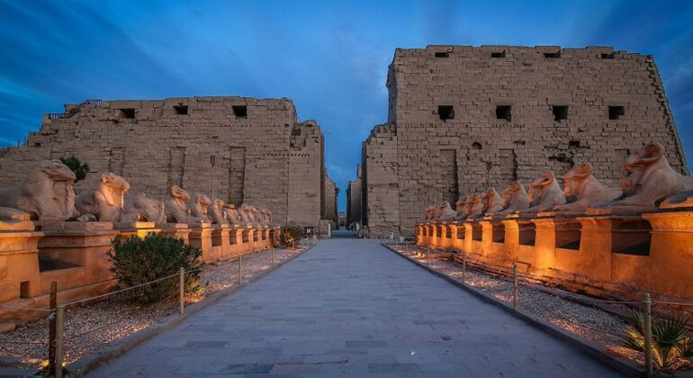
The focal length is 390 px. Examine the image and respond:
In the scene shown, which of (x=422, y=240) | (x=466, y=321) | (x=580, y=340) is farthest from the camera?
(x=422, y=240)

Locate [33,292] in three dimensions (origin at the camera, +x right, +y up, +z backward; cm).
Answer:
(-356, -118, -442)

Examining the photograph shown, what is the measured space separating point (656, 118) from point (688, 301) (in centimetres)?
2886

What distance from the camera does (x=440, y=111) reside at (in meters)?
26.9

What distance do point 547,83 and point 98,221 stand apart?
2788 centimetres

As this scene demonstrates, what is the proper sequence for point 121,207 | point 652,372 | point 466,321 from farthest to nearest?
point 121,207 > point 466,321 > point 652,372

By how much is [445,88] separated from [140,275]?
24224 mm

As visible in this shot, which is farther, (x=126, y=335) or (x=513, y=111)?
(x=513, y=111)

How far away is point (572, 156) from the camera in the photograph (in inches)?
1011

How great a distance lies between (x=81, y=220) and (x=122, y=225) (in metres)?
0.83

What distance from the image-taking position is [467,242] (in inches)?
420

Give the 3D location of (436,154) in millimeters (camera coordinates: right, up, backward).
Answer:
(5932, 2272, -25500)

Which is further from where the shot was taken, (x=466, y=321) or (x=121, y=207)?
(x=121, y=207)

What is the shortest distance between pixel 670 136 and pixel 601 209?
27902 mm

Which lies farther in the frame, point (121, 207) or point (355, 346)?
point (121, 207)

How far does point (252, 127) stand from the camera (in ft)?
85.4

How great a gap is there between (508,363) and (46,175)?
6165 mm

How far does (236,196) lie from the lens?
25953mm

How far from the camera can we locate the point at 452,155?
84.2 ft

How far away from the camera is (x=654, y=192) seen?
196 inches

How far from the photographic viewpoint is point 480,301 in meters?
5.66

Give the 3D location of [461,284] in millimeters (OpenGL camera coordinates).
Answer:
(1986, -1659, -6730)

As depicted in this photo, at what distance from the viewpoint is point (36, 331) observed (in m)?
3.98
